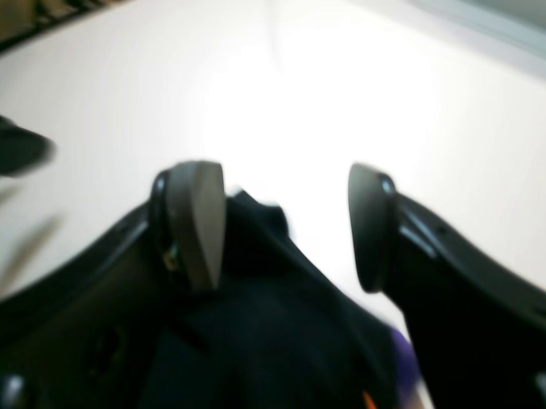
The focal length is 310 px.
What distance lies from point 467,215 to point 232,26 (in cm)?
39.6

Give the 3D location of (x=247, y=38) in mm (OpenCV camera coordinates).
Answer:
(-36, -231, 436)

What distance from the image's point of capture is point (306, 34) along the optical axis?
0.44 m

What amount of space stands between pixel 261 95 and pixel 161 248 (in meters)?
0.33

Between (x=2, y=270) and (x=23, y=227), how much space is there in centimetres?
4.2

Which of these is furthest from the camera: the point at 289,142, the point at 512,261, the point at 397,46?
the point at 397,46

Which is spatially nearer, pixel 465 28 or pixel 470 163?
pixel 470 163

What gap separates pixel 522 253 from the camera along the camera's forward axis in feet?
0.86

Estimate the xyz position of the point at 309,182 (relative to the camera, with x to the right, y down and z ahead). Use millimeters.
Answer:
(37, -22, 310)

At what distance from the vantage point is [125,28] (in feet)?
1.50

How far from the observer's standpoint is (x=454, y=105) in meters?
0.36

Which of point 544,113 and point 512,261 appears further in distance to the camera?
point 544,113

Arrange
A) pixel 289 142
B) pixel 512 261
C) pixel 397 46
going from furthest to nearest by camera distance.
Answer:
pixel 397 46, pixel 289 142, pixel 512 261

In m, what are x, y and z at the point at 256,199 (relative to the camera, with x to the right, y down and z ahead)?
(-0.016, -0.005, 0.302)

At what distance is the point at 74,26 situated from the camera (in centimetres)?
46.5

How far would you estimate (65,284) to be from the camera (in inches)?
2.45

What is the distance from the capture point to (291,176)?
0.31 meters

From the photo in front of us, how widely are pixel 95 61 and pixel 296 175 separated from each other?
322 millimetres

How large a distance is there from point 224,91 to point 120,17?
0.24 metres

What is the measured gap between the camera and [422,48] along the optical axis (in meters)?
0.41

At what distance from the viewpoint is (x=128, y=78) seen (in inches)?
15.80

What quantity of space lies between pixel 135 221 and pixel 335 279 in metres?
0.21

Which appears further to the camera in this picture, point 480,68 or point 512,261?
point 480,68
